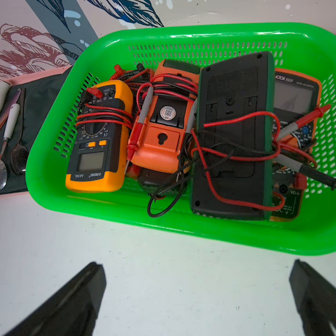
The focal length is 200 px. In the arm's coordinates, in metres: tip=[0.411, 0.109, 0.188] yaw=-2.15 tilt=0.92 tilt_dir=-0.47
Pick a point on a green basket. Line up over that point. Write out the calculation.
Green basket: at (216, 234)
Going straight down, the gripper lands at: (215, 265)
Gap right in the picture ≈ 0.007 m
Gap up in the picture ≈ 0.025 m
Picture right, in the arm's axes = (cos(yaw), sin(yaw)) = (cos(-2.15), sin(-2.15)) = (-0.547, -0.837)
Picture up, in the arm's axes = (-sin(yaw), cos(yaw)) = (0.837, -0.547)
Move = gap right × picture right + gap up × picture up = 0.007 × (-0.547, -0.837) + 0.025 × (0.837, -0.547) = (0.017, -0.020) m
New position = tip + move = (0.411, 0.109) + (0.017, -0.020) = (0.428, 0.089) m
Length of the move = √(0.017² + (-0.020)²) = 0.026 m
Already lined up (within 0.02 m)? 0.026 ≥ 0.02, so no
